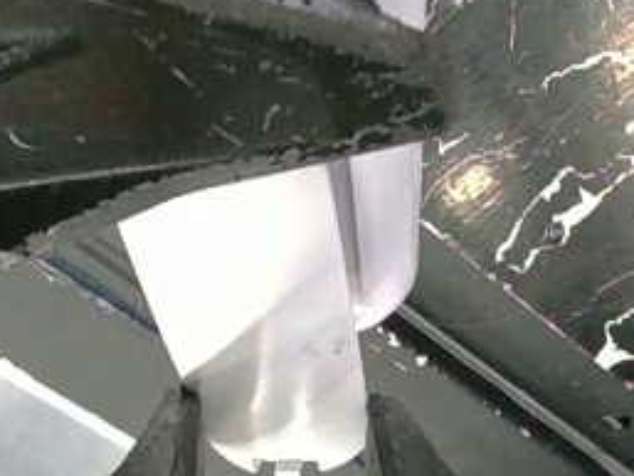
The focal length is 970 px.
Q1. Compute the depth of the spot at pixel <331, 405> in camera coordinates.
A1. 5.6 inches

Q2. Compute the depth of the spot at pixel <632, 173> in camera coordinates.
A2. 12.0 inches

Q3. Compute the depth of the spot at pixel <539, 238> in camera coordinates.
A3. 12.7 inches

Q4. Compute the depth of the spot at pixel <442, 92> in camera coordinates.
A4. 3.5 inches

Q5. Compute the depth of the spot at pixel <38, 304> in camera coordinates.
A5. 14.1 inches

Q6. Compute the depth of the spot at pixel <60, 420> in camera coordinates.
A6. 15.8 inches

